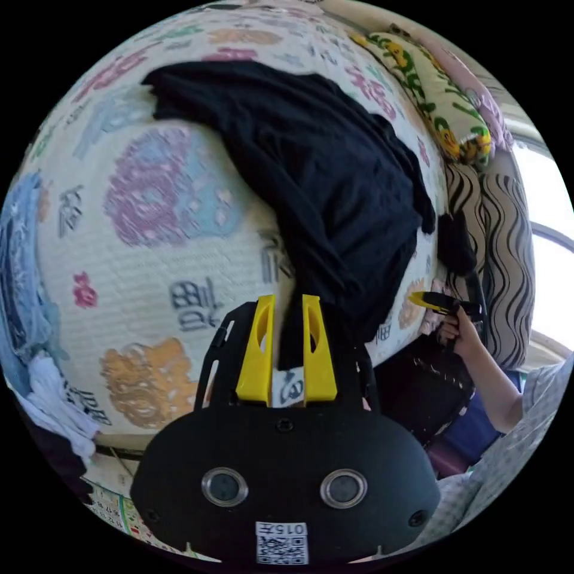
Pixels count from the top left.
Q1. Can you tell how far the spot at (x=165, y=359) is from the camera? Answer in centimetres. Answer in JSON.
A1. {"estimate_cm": 19.4}

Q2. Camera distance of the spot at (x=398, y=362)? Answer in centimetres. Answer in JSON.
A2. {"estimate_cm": 70.3}

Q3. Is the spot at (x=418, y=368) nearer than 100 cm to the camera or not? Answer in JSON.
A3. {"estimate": true}

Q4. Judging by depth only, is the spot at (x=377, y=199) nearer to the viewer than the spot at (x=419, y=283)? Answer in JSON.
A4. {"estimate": true}

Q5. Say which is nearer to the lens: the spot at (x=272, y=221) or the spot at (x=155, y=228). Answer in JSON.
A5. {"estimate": "spot at (x=155, y=228)"}

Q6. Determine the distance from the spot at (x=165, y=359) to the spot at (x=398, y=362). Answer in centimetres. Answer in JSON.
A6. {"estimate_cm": 93.0}

